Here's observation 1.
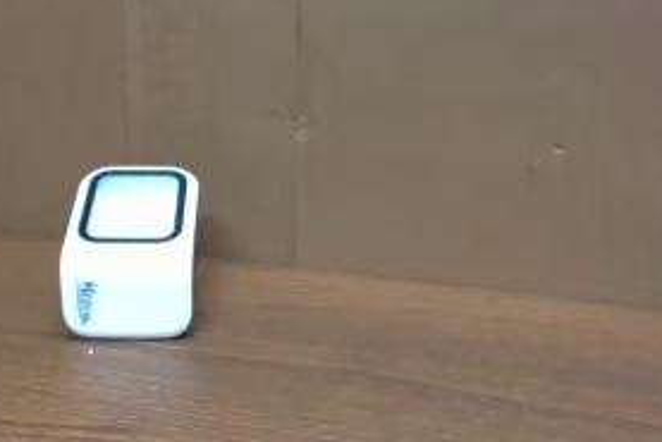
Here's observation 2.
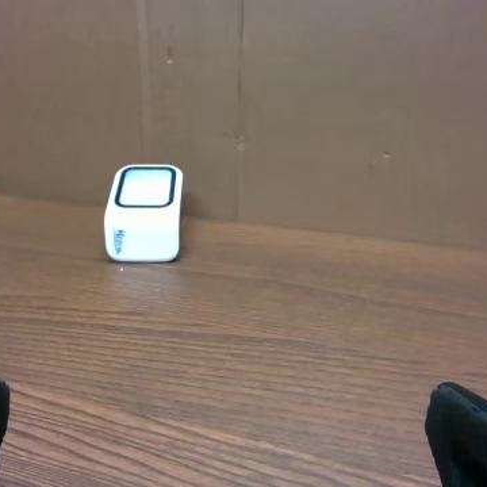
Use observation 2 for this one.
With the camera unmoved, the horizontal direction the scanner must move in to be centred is right.
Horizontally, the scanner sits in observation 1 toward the left.
